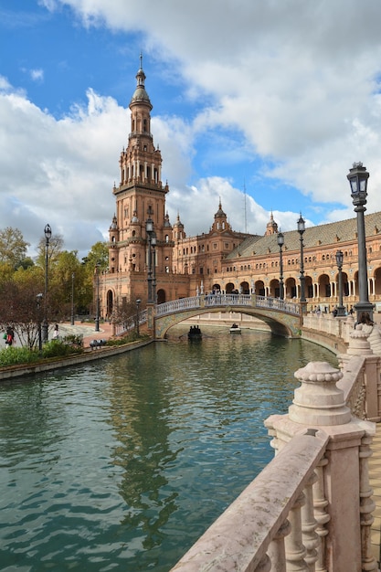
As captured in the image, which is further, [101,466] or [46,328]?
[46,328]

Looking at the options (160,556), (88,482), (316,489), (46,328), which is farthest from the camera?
(46,328)

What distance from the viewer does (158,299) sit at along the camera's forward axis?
77.8 metres

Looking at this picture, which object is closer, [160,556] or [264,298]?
[160,556]

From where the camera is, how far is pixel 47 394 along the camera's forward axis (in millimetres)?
17016

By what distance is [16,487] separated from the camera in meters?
8.78

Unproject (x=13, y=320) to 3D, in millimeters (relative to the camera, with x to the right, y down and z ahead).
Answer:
(-9501, 1836, 23391)

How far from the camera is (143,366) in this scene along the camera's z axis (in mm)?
24109

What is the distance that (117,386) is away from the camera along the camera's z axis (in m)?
18.4

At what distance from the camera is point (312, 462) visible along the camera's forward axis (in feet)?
9.83

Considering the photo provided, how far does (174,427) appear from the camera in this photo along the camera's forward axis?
12750mm

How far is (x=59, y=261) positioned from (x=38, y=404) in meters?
62.1

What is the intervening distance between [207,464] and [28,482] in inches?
150

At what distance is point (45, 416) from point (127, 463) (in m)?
5.07

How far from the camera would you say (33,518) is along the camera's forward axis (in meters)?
7.57

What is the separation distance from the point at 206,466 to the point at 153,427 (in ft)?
11.0

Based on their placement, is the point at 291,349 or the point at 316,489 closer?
the point at 316,489

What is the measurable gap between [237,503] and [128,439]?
9992mm

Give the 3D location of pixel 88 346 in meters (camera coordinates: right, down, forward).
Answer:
(-7.12, 4.23, 30.36)

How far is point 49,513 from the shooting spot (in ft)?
25.3

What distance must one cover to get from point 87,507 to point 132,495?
2.93ft

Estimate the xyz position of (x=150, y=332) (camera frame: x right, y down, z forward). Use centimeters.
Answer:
(-358, 411, 3884)

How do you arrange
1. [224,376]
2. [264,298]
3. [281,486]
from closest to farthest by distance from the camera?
[281,486]
[224,376]
[264,298]
